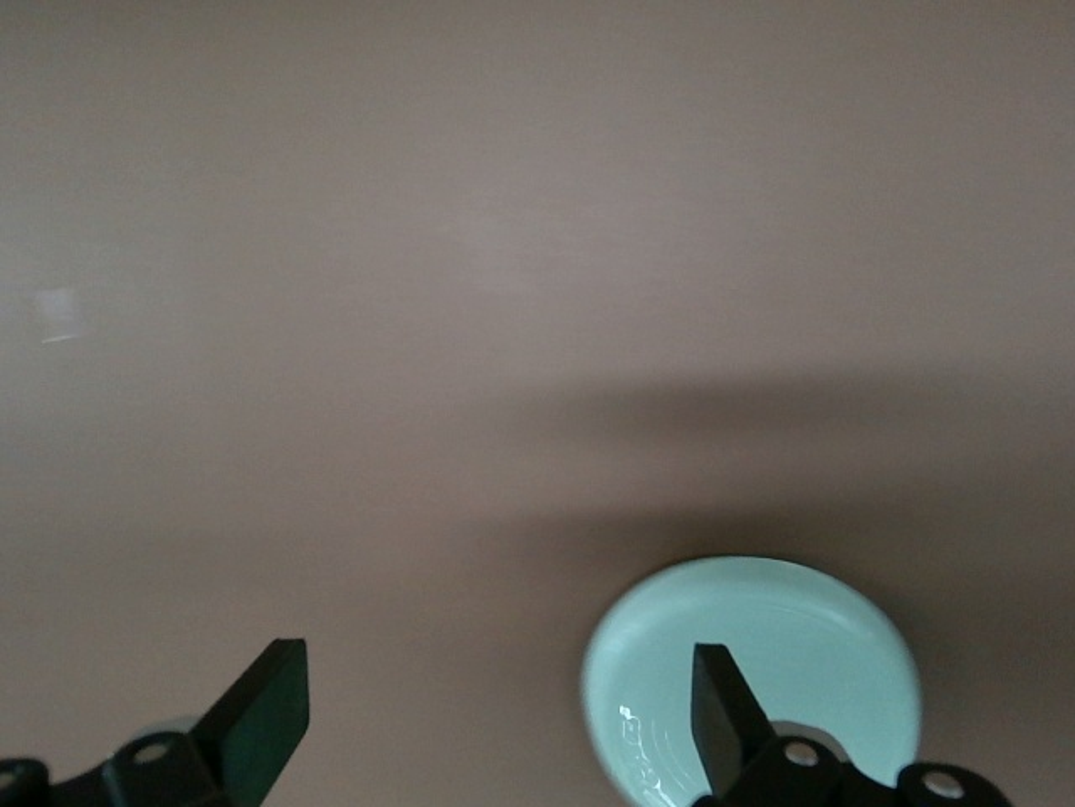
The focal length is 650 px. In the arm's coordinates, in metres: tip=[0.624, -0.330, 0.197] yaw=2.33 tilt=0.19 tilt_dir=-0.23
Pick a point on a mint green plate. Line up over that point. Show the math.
Mint green plate: pixel (827, 663)
Going straight down, the gripper lands at: (582, 451)
Gap right in the image ≈ 0.134 m
Gap up in the image ≈ -0.112 m
Image right, in the arm's axes = (cos(yaw), sin(yaw)) = (cos(2.33), sin(2.33)) = (-0.688, 0.725)
Image up, in the arm's axes = (-sin(yaw), cos(yaw)) = (-0.725, -0.688)
Move = gap right × image right + gap up × image up = 0.134 × (-0.688, 0.725) + (-0.112) × (-0.725, -0.688) = (-0.011, 0.174) m
Target = tip + move = (0.624, -0.330) + (-0.011, 0.174) = (0.613, -0.156) m
Distance to move = √((-0.011)² + 0.174²) = 0.174 m
Lined up before the move (within 0.02 m)? 0.174 ≥ 0.02, so no
